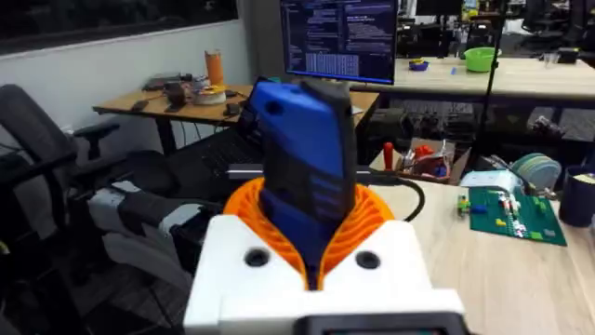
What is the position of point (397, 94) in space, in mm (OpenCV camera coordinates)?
(568, -405, 2017)

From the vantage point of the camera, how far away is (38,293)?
1.144 metres

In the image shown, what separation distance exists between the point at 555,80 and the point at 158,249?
228.0cm

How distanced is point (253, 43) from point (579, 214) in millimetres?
3353

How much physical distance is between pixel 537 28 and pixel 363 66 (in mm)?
5894

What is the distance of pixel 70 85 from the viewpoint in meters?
2.055

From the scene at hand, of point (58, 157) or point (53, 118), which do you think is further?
point (53, 118)

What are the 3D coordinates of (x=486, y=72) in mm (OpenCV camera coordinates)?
(1207, -591, 2214)

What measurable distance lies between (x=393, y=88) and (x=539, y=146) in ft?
2.860

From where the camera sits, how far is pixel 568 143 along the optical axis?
1.824 meters

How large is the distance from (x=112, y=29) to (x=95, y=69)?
312 millimetres

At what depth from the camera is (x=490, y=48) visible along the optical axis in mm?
2332

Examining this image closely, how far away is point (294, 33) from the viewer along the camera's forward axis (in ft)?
5.403

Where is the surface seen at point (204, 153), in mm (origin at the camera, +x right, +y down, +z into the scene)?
(-317, -32, 1116)

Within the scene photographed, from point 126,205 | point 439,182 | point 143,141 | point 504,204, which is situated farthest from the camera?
point 143,141

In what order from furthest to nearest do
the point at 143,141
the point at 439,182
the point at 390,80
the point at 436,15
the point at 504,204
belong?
1. the point at 436,15
2. the point at 143,141
3. the point at 390,80
4. the point at 439,182
5. the point at 504,204

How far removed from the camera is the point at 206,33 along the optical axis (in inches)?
118.15

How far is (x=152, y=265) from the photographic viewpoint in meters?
0.459

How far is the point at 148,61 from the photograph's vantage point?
98.86 inches

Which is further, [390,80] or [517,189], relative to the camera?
[390,80]

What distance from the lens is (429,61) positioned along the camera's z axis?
2566mm

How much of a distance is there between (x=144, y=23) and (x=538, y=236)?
269.2 cm

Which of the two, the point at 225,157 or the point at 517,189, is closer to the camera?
the point at 517,189
